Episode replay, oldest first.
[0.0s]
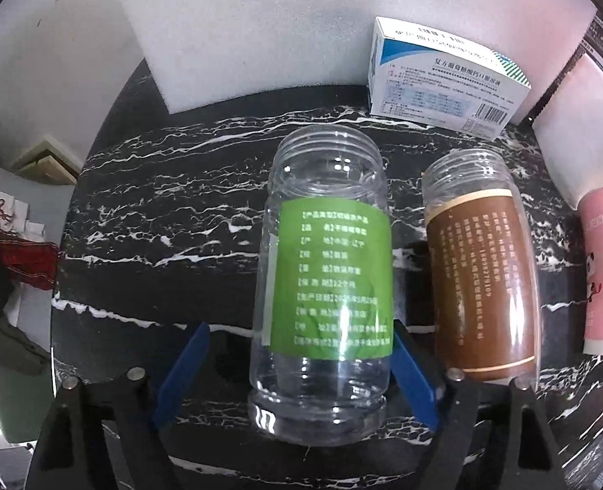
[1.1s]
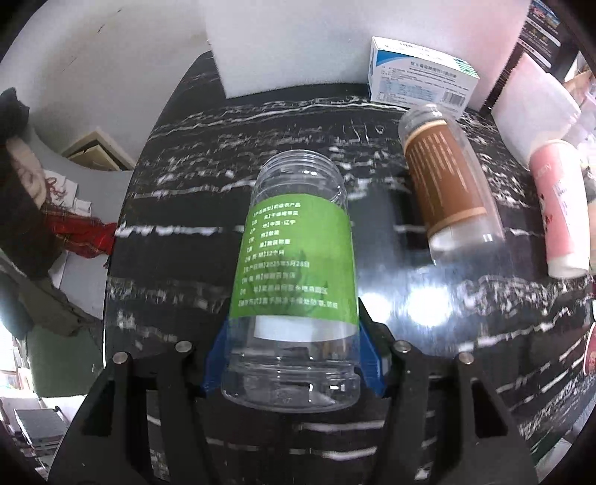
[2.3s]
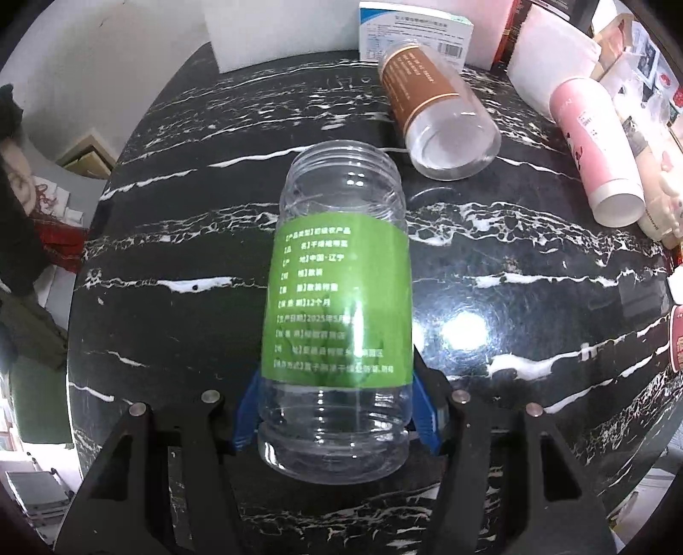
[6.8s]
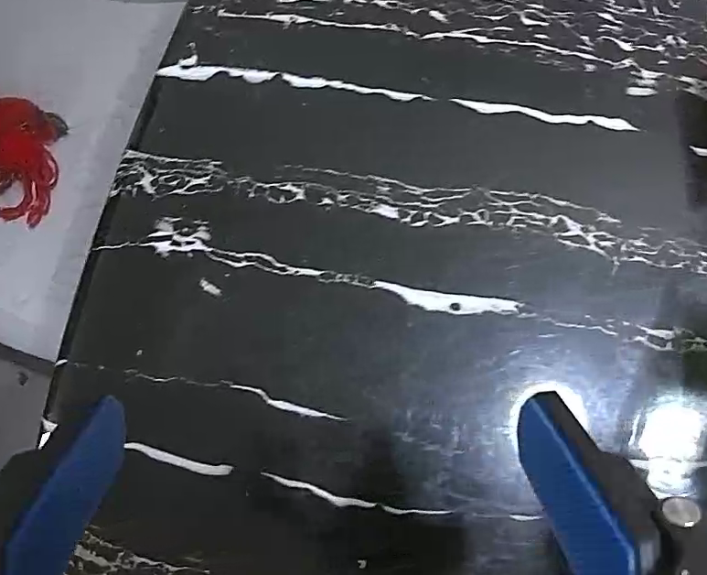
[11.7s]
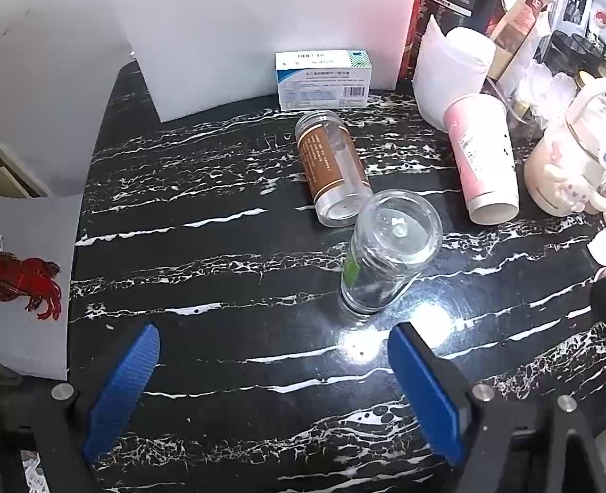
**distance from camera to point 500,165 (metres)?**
0.302 metres.

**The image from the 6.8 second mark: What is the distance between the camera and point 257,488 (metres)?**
0.217 metres.

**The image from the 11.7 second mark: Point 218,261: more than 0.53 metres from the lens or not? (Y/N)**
N.

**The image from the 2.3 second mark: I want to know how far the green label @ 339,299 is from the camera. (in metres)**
0.079 metres.

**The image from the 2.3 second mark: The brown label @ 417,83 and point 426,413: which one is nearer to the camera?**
Point 426,413.

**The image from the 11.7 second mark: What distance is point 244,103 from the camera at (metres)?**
0.438 metres.

